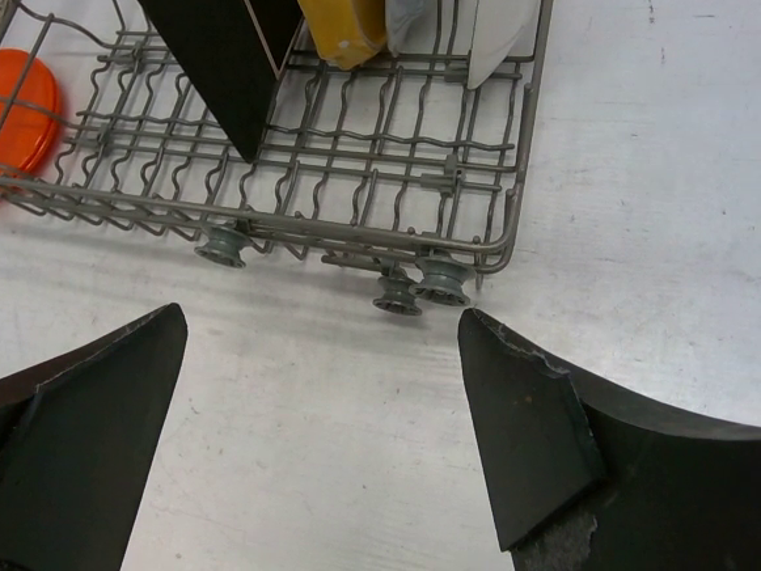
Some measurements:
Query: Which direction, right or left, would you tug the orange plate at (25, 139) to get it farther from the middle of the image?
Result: left
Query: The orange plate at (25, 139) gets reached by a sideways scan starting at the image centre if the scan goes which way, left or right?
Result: left
